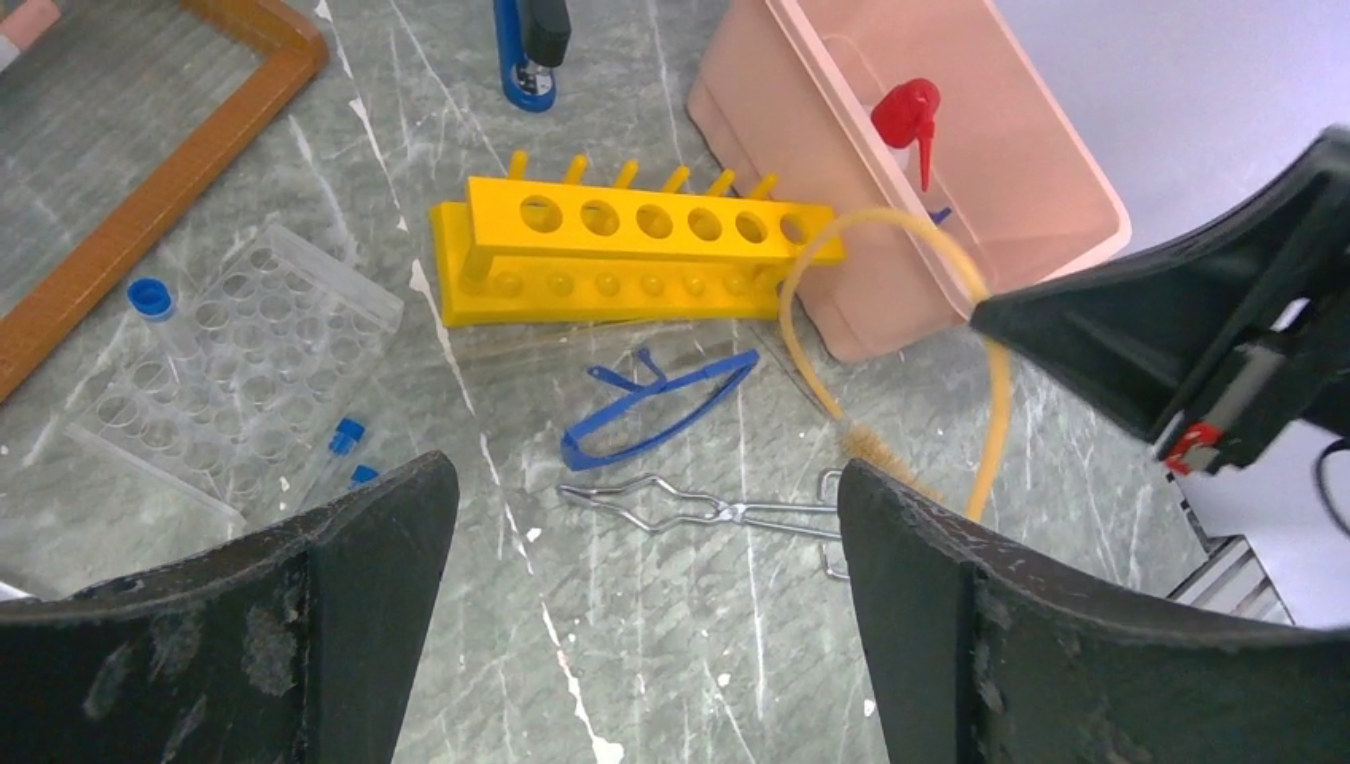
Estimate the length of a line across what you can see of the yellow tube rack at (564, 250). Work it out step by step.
Physical size ~ 23.2 cm
Edge pixels: (434, 239), (817, 231)
Size in pixels = sqrt((817 - 434)**2 + (239 - 231)**2) = 383 px
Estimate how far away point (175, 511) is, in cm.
31.9
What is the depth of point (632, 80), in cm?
52.7
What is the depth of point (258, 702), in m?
0.08
